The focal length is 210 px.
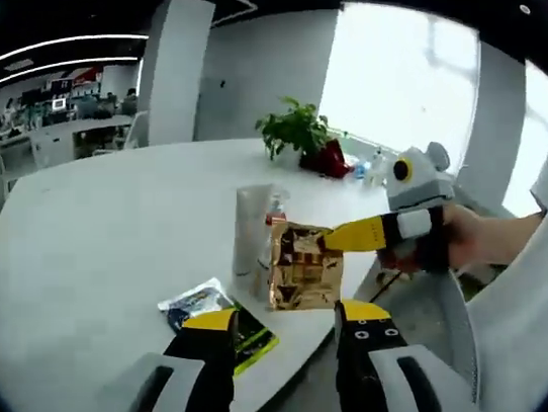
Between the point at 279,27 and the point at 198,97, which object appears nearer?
the point at 279,27

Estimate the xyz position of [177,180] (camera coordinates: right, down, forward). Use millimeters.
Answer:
(-342, -89, 702)

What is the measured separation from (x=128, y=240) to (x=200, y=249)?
17.0cm

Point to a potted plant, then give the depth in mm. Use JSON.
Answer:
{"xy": [295, 129], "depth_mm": 961}

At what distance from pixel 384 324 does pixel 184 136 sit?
3317mm

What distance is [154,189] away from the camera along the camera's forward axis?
0.611 metres

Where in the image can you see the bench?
(78,236)

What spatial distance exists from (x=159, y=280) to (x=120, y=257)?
109 mm

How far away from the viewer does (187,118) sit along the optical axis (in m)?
2.778

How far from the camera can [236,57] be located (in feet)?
9.100

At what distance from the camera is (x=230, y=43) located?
9.044 feet

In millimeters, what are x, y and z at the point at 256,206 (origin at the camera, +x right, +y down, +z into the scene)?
(-25, 0, 303)

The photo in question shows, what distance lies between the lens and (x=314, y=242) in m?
0.153

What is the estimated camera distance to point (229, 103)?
308.0cm

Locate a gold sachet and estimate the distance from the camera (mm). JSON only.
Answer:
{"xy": [301, 266], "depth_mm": 146}

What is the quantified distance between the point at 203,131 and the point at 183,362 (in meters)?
3.974

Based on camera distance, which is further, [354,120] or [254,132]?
[254,132]

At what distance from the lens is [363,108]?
204.6 cm

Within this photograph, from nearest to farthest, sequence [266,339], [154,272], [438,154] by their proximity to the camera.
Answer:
[438,154] → [266,339] → [154,272]

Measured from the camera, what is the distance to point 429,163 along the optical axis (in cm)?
18.7
